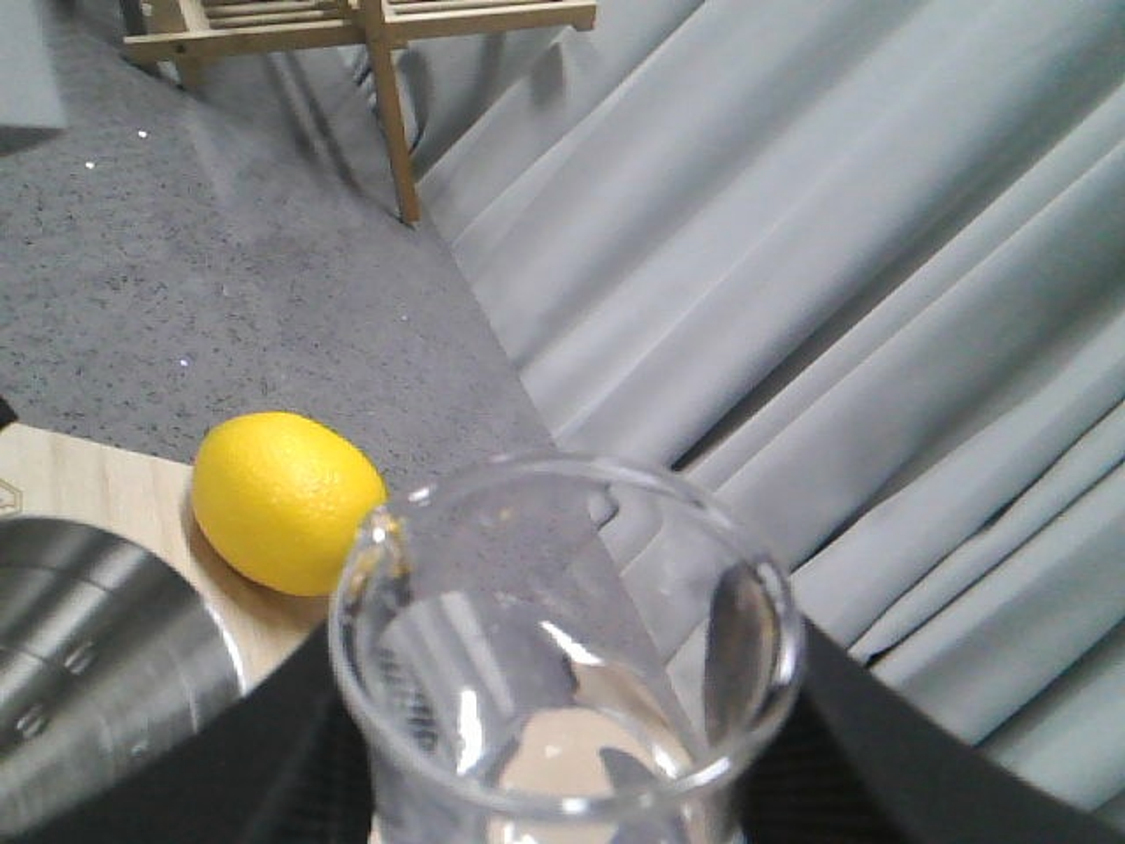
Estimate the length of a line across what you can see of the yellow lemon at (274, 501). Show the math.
Real size ≈ 6.5 cm
Edge pixels: (235, 567), (321, 424)
Size in pixels = sqrt((321 - 235)^2 + (567 - 424)^2) = 167 px
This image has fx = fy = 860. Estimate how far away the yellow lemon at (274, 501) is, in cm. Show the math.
Distance = focal length * real size / size in pixels = 860 * 6.5 / 167 = 33.5 cm
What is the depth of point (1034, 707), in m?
0.51
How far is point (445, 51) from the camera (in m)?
0.99
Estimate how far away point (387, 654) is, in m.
0.10
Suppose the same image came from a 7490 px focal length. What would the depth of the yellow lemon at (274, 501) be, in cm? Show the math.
Distance = focal length * real size / size in pixels = 7490 * 6.5 / 167 = 291.5 cm
